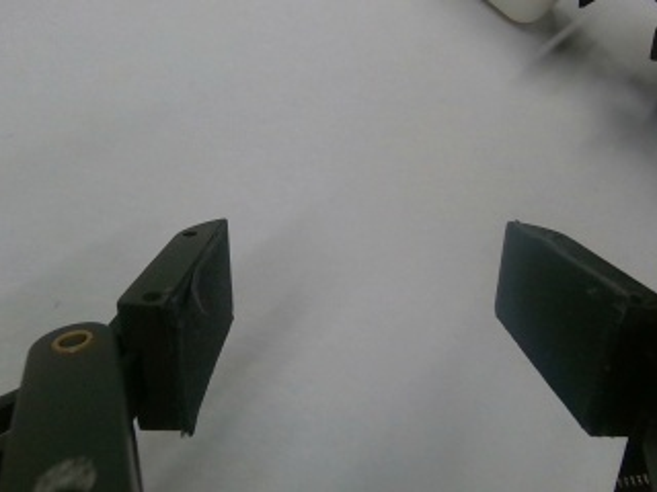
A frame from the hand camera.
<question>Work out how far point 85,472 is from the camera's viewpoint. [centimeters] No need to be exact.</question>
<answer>5 centimeters.</answer>
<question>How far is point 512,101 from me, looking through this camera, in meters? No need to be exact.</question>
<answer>0.28 meters.</answer>
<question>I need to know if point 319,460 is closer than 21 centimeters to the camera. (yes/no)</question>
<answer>Yes.</answer>
